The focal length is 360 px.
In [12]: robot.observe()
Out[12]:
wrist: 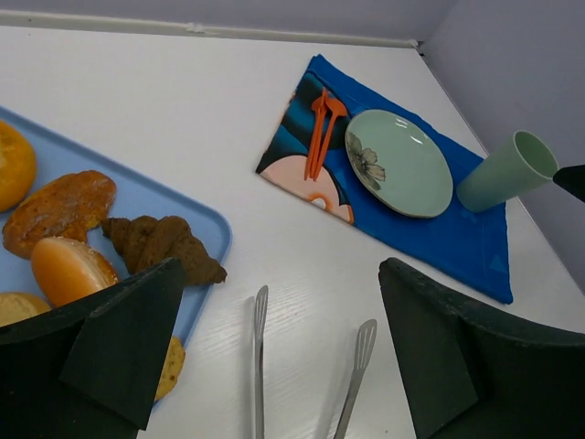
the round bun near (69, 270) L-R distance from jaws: 0.171 metres to the left
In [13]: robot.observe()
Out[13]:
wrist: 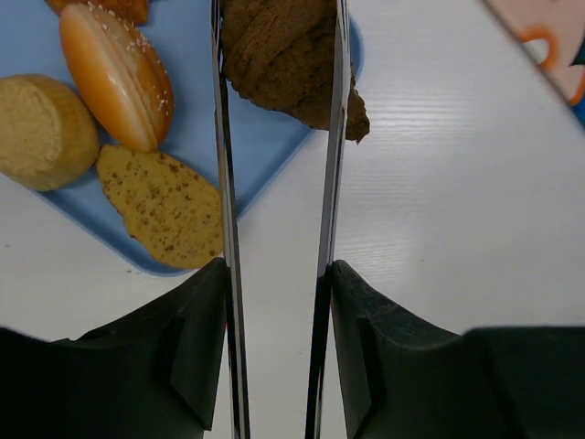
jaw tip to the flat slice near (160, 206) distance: 0.116 metres
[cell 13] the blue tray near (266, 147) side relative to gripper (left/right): left
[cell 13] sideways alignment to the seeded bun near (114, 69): 0.087 metres to the left
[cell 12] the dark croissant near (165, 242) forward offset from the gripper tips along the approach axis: 0.104 metres
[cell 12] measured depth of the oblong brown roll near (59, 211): 0.315 metres
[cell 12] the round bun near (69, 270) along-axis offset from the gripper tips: 0.066 metres
